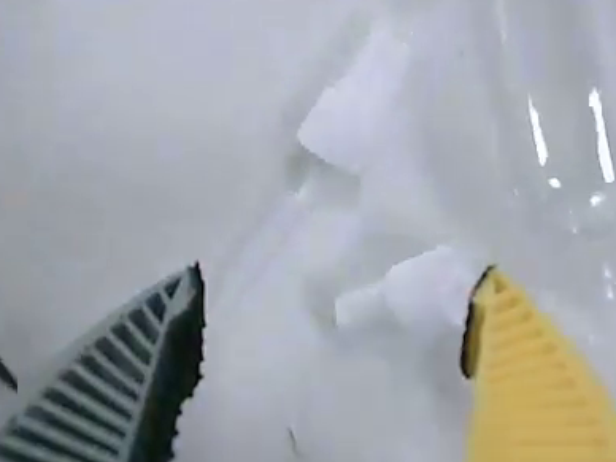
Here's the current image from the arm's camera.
The point at column 54, row 115 lies at roughly 23.2 cm from the camera.
The point at column 140, row 103 is at a depth of 22.3 cm.
Measured from the camera, the point at column 134, row 110 is 22.4 cm away.
Taking depth into account, the point at column 62, row 54 and the point at column 408, row 137 are 11.5 cm apart.
Seen from the camera, the point at column 159, row 205 lies at a depth of 22.6 cm.
